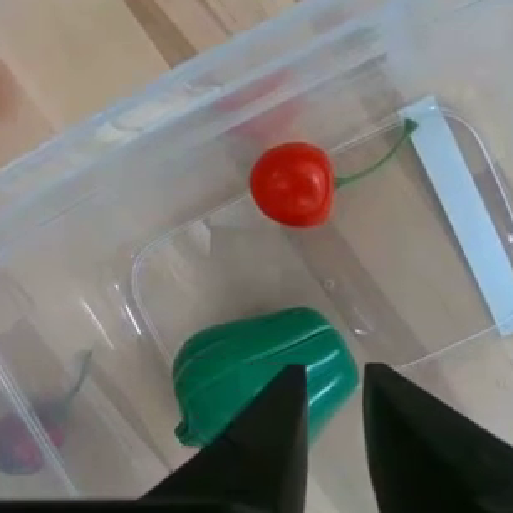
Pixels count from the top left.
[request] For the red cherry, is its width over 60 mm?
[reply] No
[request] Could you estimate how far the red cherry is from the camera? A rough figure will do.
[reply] The depth is 158 mm.
